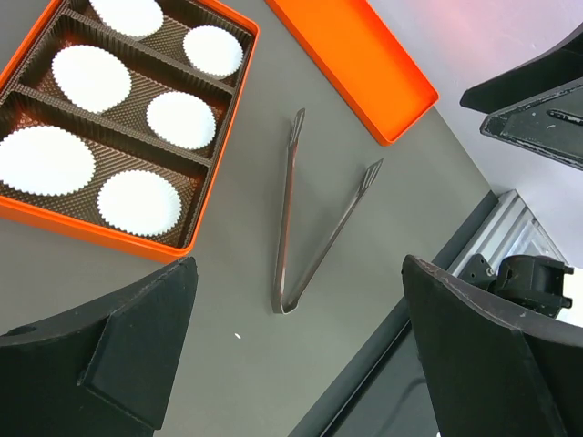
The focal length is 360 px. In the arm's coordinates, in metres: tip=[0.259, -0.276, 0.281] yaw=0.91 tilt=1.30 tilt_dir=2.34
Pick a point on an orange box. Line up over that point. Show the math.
Orange box: at (15, 209)
Spot straight below the gripper: (187, 324)
Offset right in the picture ≈ -0.158 m
Offset up in the picture ≈ 0.078 m
Picture right, in the arm's axes = (cos(yaw), sin(yaw)) = (cos(0.91), sin(0.91)) = (0.614, 0.790)
Picture up, in the arm's axes = (-sin(yaw), cos(yaw)) = (-0.790, 0.614)
Move = offset right * picture right + offset up * picture up = -0.158 * (0.614, 0.790) + 0.078 * (-0.790, 0.614) = (-0.159, -0.077) m
New position = tip + move = (0.259, -0.276) + (-0.159, -0.077) = (0.100, -0.353) m
Distance to move = sqrt((-0.159)^2 + (-0.077)^2) = 0.177 m
Lined up before the move (within 0.02 m)? 0.177 >= 0.02, so no
